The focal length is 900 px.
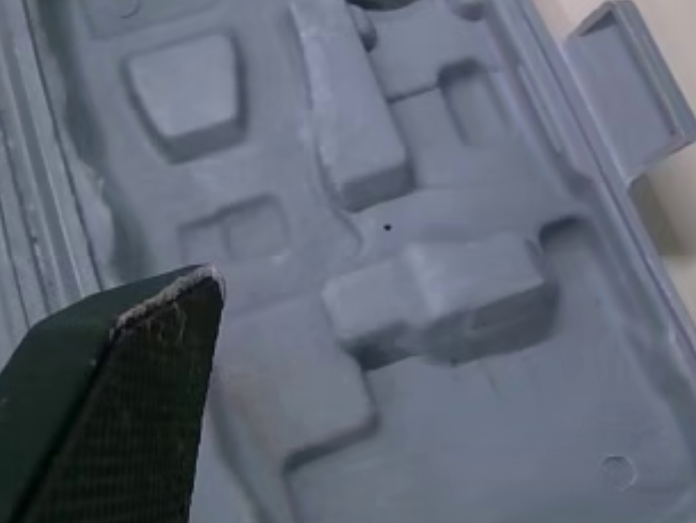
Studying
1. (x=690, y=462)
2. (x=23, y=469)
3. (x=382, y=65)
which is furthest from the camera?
(x=382, y=65)

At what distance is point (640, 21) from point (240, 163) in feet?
0.332

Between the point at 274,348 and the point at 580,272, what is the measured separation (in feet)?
0.239

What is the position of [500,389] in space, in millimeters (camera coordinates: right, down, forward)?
(35, 29, 201)

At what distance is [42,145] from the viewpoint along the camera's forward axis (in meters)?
0.212

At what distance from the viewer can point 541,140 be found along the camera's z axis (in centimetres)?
21.5

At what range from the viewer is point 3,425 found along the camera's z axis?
0.227 feet

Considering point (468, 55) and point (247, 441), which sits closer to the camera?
point (247, 441)

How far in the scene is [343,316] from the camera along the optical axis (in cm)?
20.2

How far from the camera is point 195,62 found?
0.227m

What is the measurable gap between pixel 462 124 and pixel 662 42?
6.5cm

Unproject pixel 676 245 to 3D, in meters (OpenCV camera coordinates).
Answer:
(0.082, -0.004, 0.215)

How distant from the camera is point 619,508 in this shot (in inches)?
7.40

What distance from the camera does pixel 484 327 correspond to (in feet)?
0.665

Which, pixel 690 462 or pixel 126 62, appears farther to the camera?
pixel 126 62

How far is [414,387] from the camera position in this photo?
20.2 centimetres

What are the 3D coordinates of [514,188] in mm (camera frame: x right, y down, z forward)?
(41, -18, 213)

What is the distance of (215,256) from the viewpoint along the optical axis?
0.697 ft

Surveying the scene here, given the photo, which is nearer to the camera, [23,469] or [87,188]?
[23,469]

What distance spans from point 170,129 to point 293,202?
0.116 ft

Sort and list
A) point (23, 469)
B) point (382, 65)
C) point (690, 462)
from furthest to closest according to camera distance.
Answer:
point (382, 65)
point (690, 462)
point (23, 469)

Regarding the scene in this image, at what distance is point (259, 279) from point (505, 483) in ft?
0.236
